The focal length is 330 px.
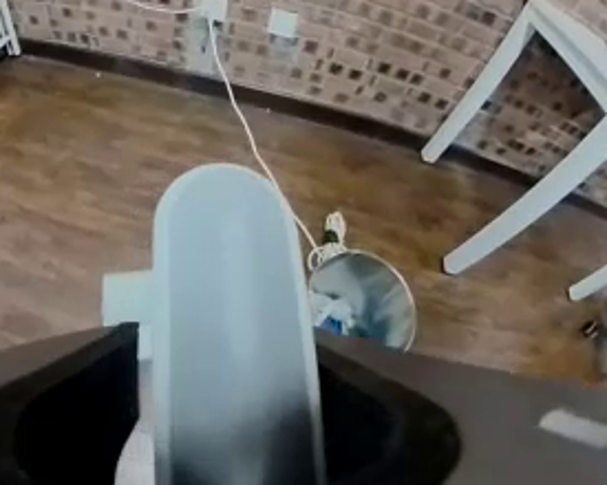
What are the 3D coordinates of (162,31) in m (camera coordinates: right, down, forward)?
(-0.481, -0.764, 0.972)

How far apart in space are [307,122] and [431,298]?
0.798 metres

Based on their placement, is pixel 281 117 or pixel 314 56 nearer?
pixel 314 56

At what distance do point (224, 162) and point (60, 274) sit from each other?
63.5 cm

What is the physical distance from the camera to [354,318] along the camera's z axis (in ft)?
2.993

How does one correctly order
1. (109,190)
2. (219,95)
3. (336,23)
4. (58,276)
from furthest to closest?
(219,95)
(336,23)
(109,190)
(58,276)

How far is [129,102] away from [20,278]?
2.509ft

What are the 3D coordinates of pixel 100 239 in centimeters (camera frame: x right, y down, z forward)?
(-55.0, 1.0, 81.1)

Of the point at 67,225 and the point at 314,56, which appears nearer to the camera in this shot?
the point at 67,225

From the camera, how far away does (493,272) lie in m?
1.294

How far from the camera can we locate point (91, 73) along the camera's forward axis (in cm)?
105.7

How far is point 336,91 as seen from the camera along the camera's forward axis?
122.1cm

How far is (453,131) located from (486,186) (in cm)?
38.1

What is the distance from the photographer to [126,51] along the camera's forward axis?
3.385 ft

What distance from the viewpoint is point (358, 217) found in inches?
46.55

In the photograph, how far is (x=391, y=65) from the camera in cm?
111.7

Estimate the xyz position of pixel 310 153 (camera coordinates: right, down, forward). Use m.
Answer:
(0.033, -0.332, 1.247)

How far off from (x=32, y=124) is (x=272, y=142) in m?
0.906

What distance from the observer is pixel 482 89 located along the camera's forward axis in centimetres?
113.4

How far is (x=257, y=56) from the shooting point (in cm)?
108.6

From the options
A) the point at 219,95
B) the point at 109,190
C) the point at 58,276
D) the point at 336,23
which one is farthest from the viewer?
the point at 219,95

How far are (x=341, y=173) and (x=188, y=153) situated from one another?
0.565 meters

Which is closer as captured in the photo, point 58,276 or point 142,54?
point 58,276
